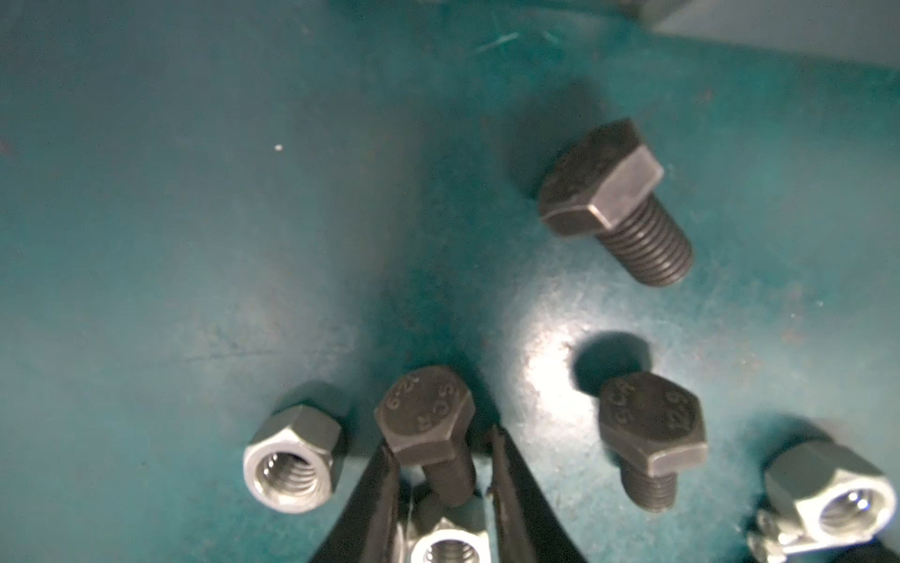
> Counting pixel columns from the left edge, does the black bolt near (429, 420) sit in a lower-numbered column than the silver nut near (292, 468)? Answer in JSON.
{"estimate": "no"}
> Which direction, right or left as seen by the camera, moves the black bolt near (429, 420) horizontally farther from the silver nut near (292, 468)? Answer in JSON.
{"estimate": "right"}
